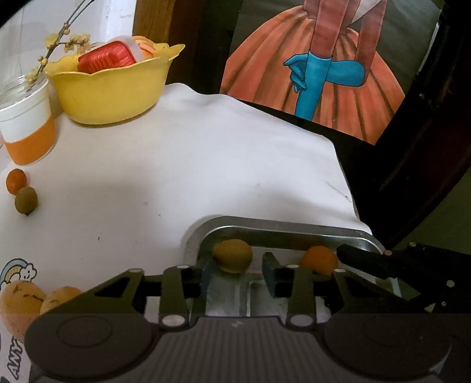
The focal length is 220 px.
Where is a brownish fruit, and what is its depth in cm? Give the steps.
Pixel: (232, 255)
Edges: (220, 242), (246, 268)
Apparent span = sqrt((246 - 220)**2 + (268 - 242)**2) = 37 px
Real span ~ 2.6 cm
Depth = focal length * real span / apparent span = 220 * 2.6 / 37 = 15.5 cm
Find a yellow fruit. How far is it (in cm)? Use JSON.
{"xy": [61, 295], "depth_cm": 8.9}
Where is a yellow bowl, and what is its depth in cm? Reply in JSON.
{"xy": [107, 96], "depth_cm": 20.6}
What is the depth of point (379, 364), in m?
0.035
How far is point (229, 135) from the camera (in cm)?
30.6
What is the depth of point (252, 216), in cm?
22.0
